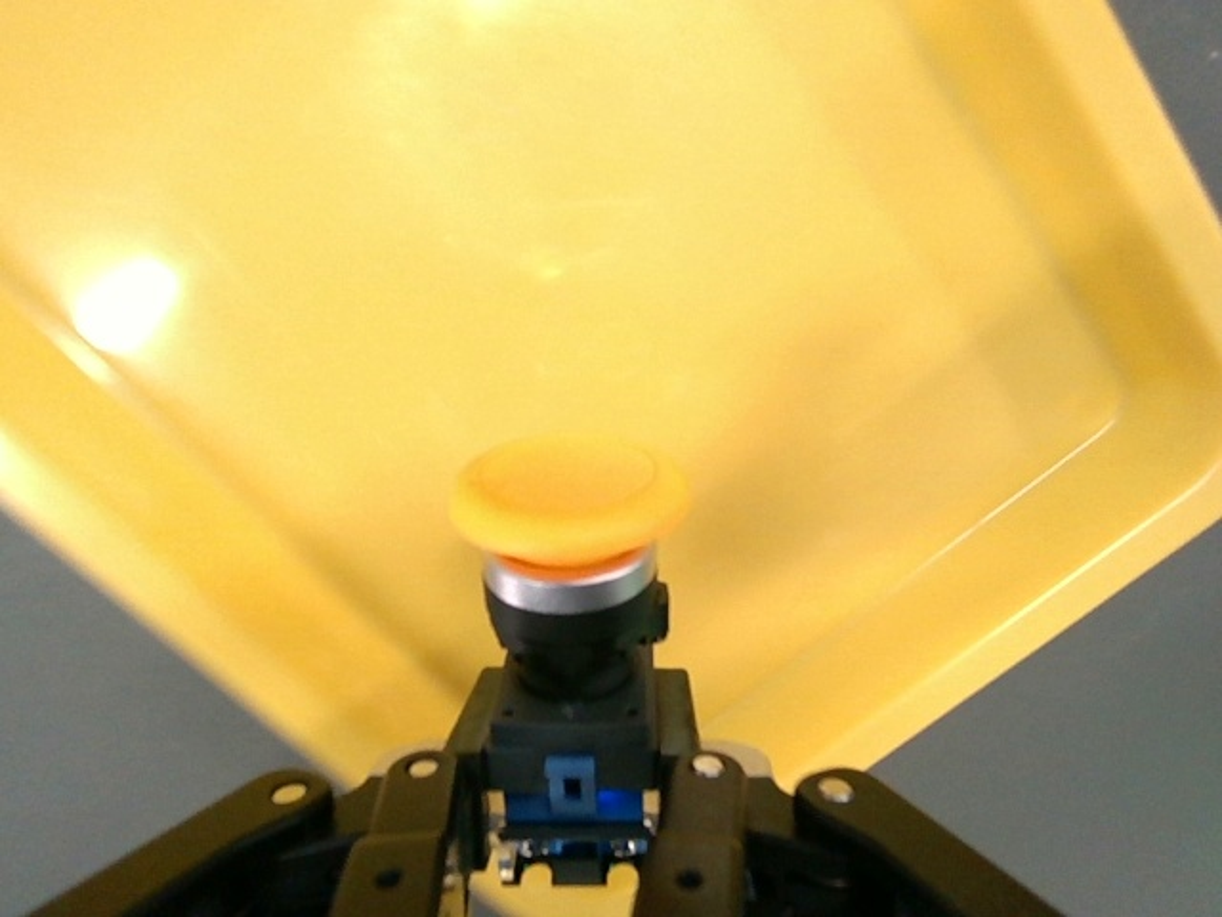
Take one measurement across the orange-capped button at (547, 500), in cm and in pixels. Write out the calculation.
Real size ~ 4.0 cm
Endpoints: (451, 500), (688, 500)
Apparent size = 688 - 451 = 237 px
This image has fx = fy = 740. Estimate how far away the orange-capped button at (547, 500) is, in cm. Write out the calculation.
Depth = focal length * real size / apparent size = 740 * 4.0 / 237 = 12.5 cm
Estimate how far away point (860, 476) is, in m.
0.219
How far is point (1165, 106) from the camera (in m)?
0.197
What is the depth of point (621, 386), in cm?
20.6
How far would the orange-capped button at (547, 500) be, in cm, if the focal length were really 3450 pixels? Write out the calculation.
Depth = focal length * real size / apparent size = 3450 * 4.0 / 237 = 58.2 cm
